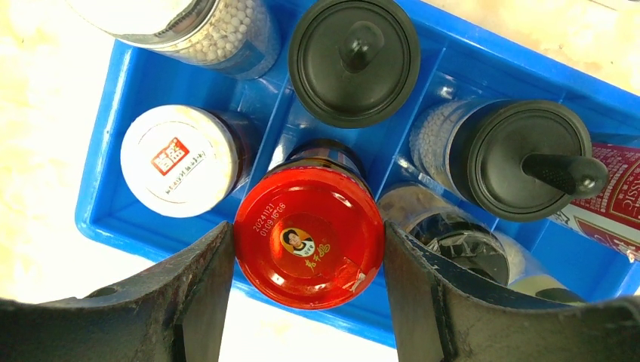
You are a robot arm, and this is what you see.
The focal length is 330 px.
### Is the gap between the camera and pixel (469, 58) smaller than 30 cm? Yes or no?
Yes

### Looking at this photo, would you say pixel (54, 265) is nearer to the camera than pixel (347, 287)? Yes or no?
No

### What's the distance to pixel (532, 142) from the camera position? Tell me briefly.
Somewhere near 15.5 cm.

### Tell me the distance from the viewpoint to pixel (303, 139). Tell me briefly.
The depth is 26.7 cm.

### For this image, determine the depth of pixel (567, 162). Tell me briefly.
About 12.8 cm from the camera.

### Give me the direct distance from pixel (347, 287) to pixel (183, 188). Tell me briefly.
~10.5 cm

